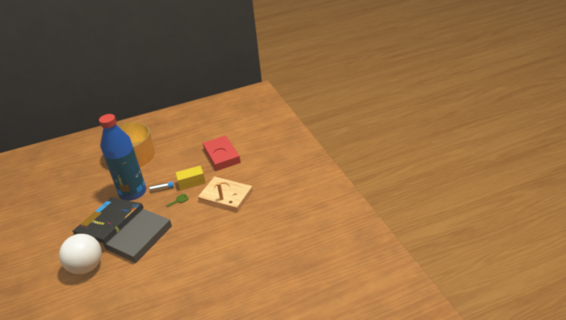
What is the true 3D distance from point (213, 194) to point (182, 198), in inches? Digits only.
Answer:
2.7
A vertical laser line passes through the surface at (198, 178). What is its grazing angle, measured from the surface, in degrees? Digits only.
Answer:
1
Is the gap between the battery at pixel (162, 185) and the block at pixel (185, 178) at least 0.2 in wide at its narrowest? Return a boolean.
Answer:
True
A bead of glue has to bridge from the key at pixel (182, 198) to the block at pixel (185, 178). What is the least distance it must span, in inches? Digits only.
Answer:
0.6
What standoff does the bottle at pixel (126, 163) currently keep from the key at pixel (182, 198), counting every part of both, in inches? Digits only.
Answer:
2.8
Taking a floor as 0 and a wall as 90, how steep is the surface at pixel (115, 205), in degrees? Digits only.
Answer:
13
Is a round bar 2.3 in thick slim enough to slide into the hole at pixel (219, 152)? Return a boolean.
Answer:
False
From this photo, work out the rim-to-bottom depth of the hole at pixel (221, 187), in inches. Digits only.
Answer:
0.2
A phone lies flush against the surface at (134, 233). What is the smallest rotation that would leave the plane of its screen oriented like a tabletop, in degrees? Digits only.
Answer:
0
